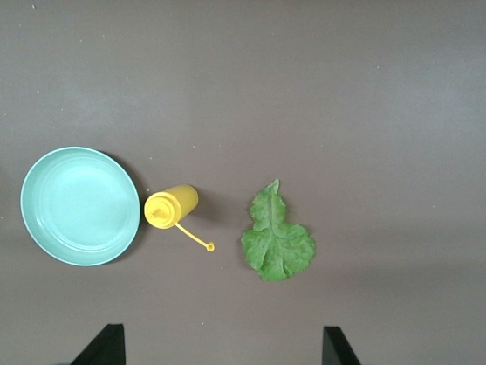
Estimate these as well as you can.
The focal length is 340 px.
Looking at the picture, what's the actual width of the round mint-green plate at pixel (78, 196)? I need it in millimeters.
=> 197 millimeters
Please tell me the depth of the yellow squeeze bottle as seen from the camera. I need it in millimeters.
=> 418 millimeters
